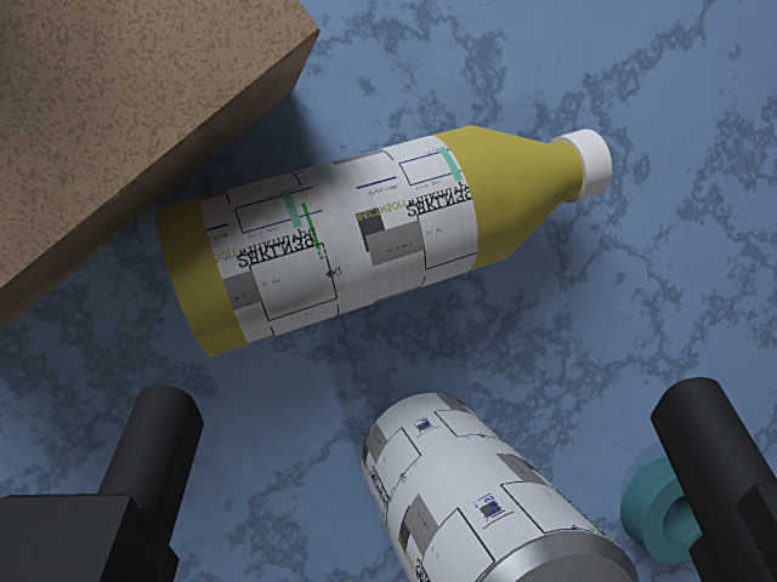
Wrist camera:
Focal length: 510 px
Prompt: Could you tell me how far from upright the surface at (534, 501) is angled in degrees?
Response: 0 degrees

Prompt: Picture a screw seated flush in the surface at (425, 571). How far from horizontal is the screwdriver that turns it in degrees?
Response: 0 degrees

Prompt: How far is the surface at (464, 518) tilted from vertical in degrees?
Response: 0 degrees

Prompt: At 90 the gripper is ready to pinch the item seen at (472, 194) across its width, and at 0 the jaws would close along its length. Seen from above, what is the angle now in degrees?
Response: 15 degrees

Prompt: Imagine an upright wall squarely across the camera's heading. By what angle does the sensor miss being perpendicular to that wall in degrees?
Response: 19 degrees

